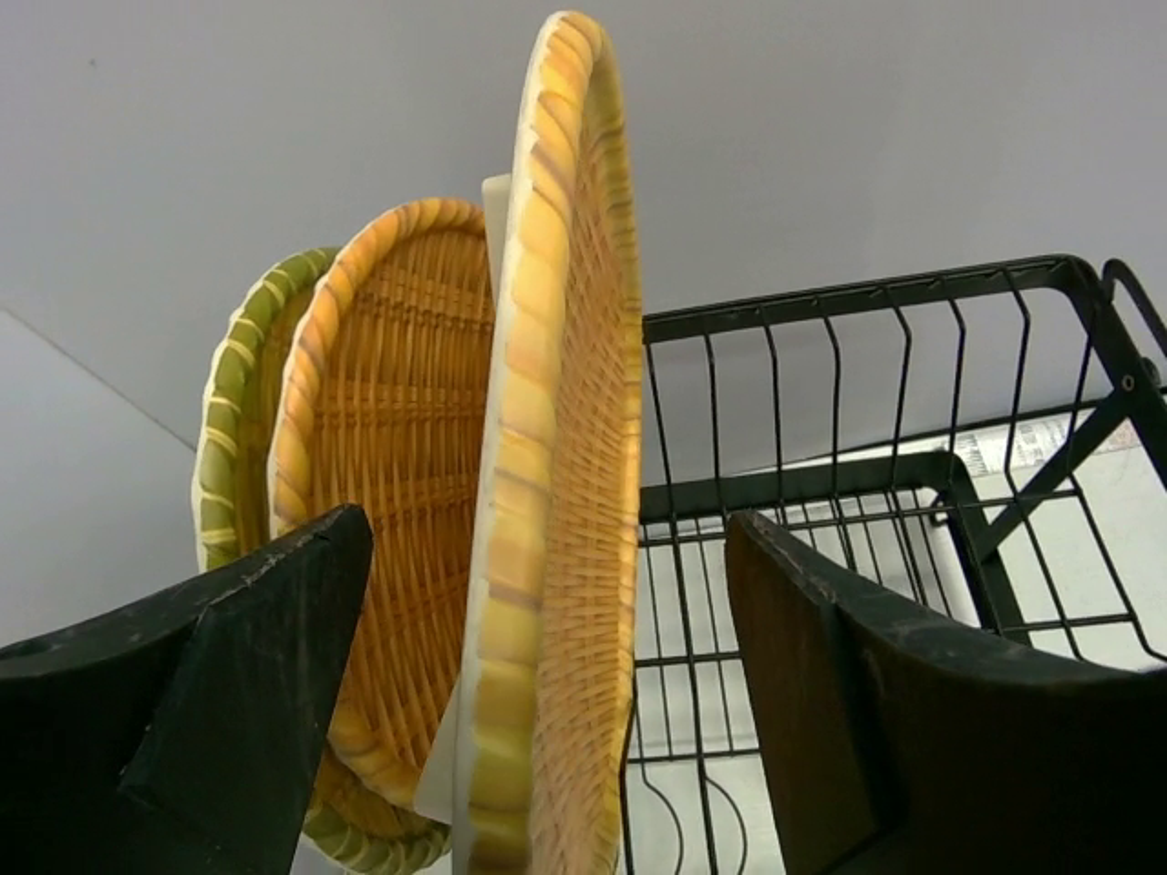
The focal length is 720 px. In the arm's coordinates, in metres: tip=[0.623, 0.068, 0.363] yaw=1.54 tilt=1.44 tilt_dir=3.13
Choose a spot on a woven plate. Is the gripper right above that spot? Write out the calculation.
Woven plate: pixel (387, 839)
Spot straight below the gripper: (610, 655)
Error right in the image ≈ -0.043 m
Error up in the image ≈ -0.056 m
Image right, in the arm's axes = (cos(yaw), sin(yaw)) = (cos(1.54), sin(1.54)) = (0.031, 1.000)
Image up, in the arm's axes = (-sin(yaw), cos(yaw)) = (-1.000, 0.031)
Move = error right × image right + error up × image up = -0.043 × (0.031, 1.000) + (-0.056) × (-1.000, 0.031) = (0.055, -0.045) m
Target = tip + move = (0.623, 0.068) + (0.055, -0.045) = (0.678, 0.023) m
Distance to move = √(0.055² + (-0.045)²) = 0.071 m
Lined up (within 0.02 m)? 0.071 ≥ 0.02, so no
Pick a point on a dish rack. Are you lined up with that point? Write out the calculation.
Dish rack: pixel (894, 493)
Spot straight below the gripper: (610, 655)
Error right in the image ≈ 0.146 m
Error up in the image ≈ 0.126 m
Image right, in the arm's axes = (cos(yaw), sin(yaw)) = (cos(1.54), sin(1.54)) = (0.031, 1.000)
Image up, in the arm's axes = (-sin(yaw), cos(yaw)) = (-1.000, 0.031)
Move = error right × image right + error up × image up = 0.146 × (0.031, 1.000) + 0.126 × (-1.000, 0.031) = (-0.121, 0.150) m
Target = tip + move = (0.623, 0.068) + (-0.121, 0.150) = (0.502, 0.218) m
Distance to move = √((-0.121)² + 0.150²) = 0.193 m
Lined up (within 0.02 m)? 0.193 ≥ 0.02, so no
